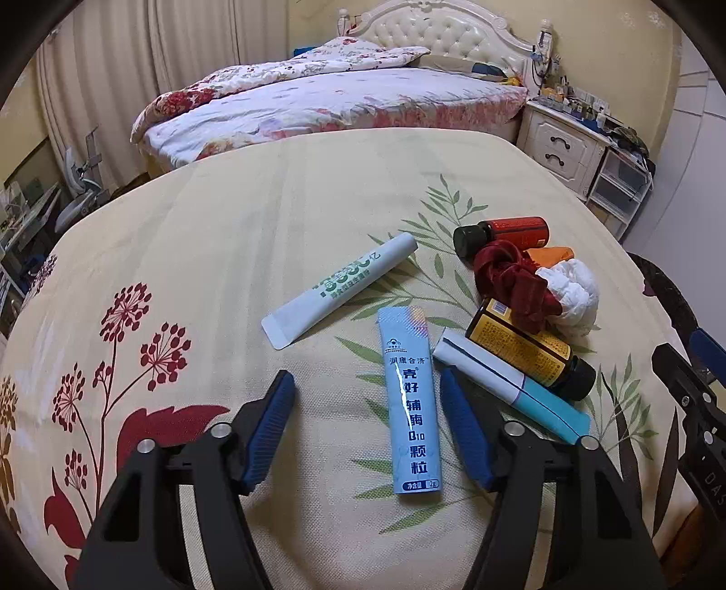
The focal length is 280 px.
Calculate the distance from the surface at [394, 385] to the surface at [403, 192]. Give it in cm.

The distance is about 16.6 centimetres.

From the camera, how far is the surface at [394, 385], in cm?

The surface at [394, 385] sits about 11.1 centimetres away.

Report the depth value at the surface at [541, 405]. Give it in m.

Maybe 0.102 metres.

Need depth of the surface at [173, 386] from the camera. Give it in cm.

The depth is 11.7 centimetres.

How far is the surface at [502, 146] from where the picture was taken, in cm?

Roughly 29.8 centimetres from the viewpoint.

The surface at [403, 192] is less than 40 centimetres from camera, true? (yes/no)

yes

